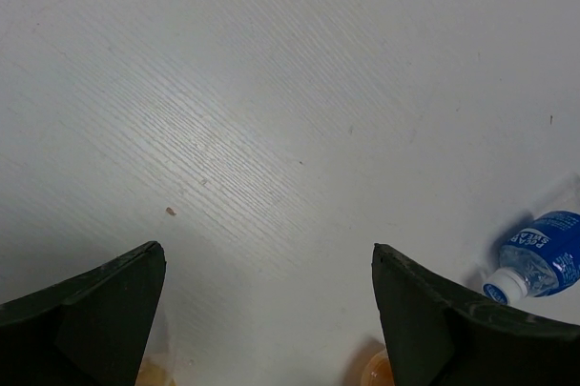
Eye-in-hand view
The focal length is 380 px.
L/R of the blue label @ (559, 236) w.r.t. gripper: Right.
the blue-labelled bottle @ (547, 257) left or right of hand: Right.
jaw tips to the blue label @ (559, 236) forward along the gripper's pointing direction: 113 mm.
